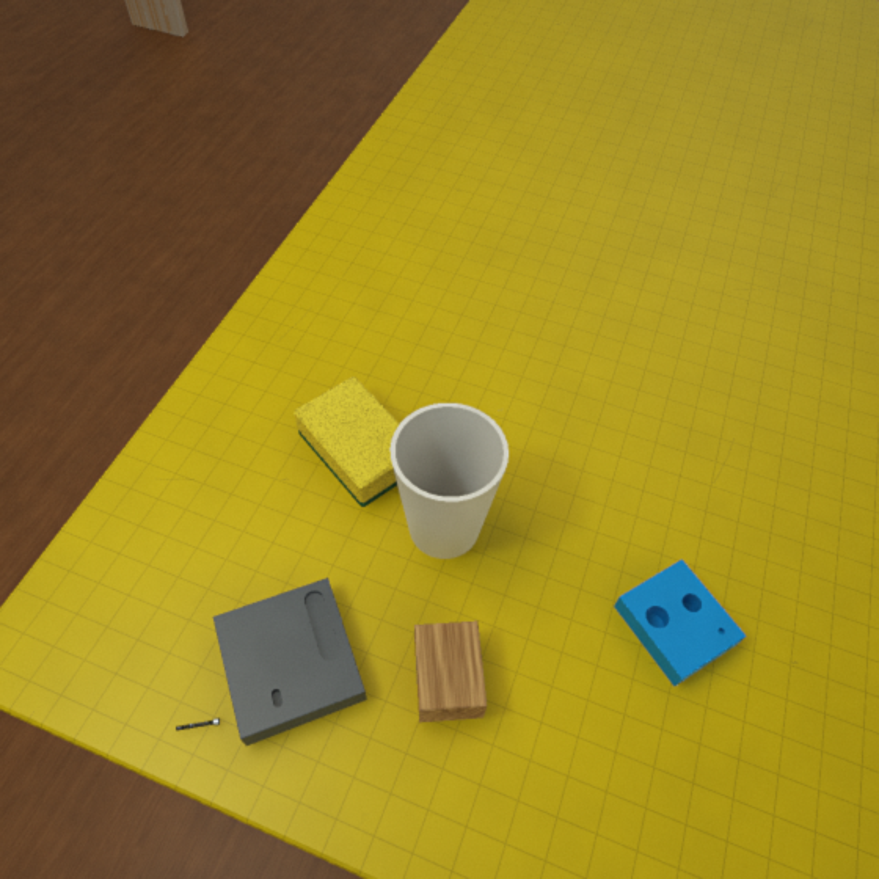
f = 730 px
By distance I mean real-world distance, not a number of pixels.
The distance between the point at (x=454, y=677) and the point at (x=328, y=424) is 21.0 centimeters.
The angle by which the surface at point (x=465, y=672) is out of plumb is 90 degrees.
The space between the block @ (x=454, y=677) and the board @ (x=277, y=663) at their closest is 3.3 centimeters.
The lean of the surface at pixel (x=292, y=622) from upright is 90 degrees.
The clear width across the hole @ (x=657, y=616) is 1.6 centimeters.
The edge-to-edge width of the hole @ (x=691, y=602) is 1.3 centimeters.
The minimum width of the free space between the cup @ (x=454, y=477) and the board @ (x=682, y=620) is 10.5 centimeters.
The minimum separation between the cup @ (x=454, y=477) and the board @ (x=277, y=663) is 6.6 centimeters.
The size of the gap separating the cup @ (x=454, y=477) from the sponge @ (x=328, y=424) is 2.0 centimeters.
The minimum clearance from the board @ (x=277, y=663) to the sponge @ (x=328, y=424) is 6.7 centimeters.
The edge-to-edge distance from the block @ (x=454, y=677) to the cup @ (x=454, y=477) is 5.5 centimeters.
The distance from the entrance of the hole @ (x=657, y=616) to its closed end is 1.3 centimeters.
